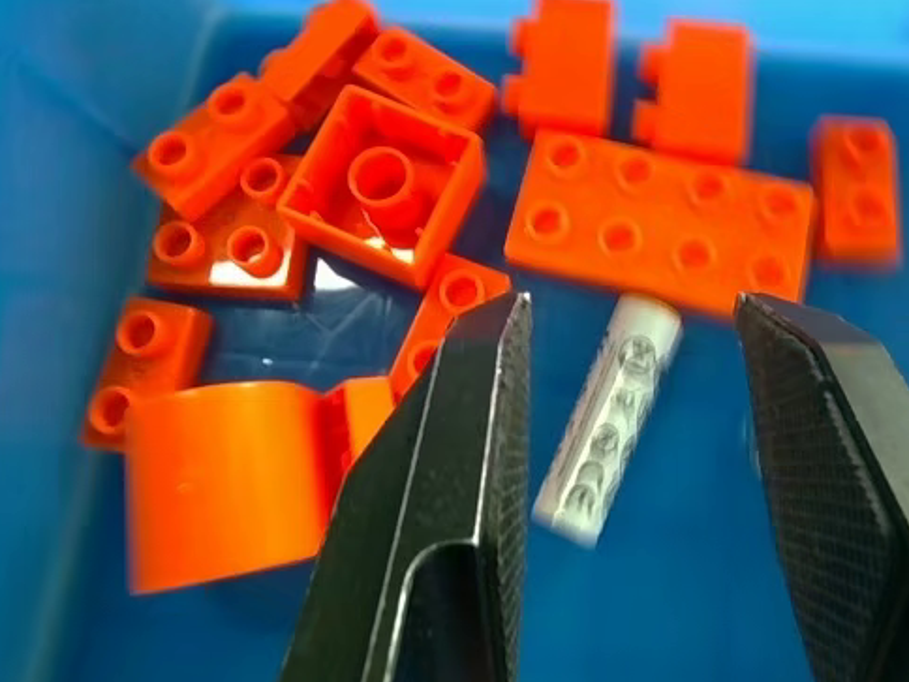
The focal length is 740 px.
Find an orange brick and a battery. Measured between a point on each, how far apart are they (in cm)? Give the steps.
Orange brick: at (616, 217), depth ≈ 15.5 cm
Battery: at (637, 348), depth ≈ 15.1 cm
Difference in the image plane ≈ 2.7 cm
Depth difference = 15.5 - 15.1 = 0.4 cm
Straight-line distance = √(difference in the image plane² + depth difference²) = √(2.7² + 0.4²) = 2.7 cm
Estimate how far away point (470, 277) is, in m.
0.16
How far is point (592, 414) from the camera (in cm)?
14.7
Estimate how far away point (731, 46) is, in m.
0.17
